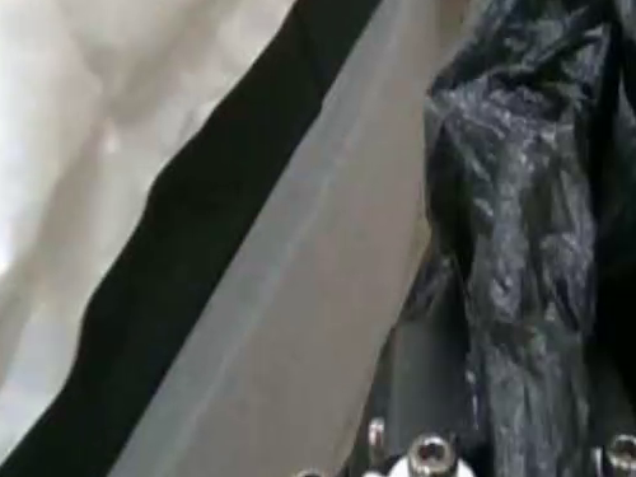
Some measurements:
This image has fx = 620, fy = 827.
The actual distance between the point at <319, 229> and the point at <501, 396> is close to 42.6 centimetres.
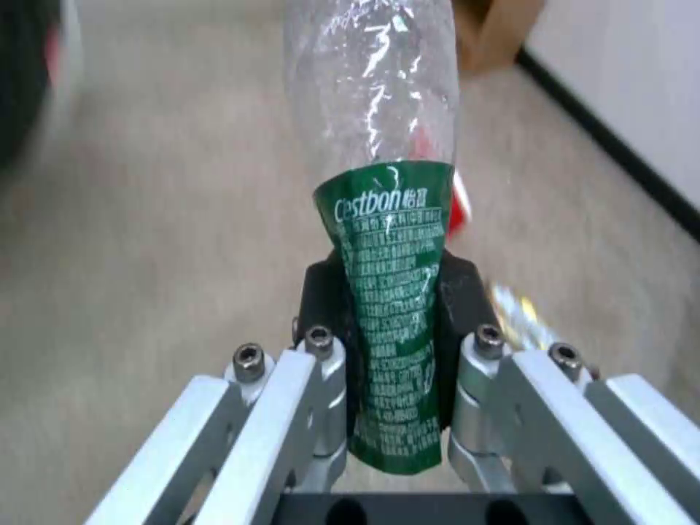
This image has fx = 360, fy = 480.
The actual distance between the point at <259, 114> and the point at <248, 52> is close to 13.7 centimetres.
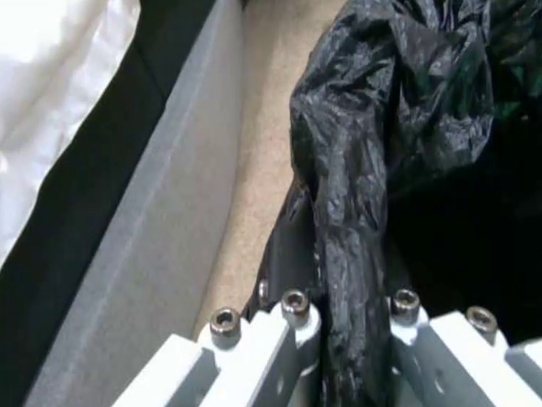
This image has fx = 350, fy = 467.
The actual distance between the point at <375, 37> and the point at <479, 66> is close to 3.9 centimetres.
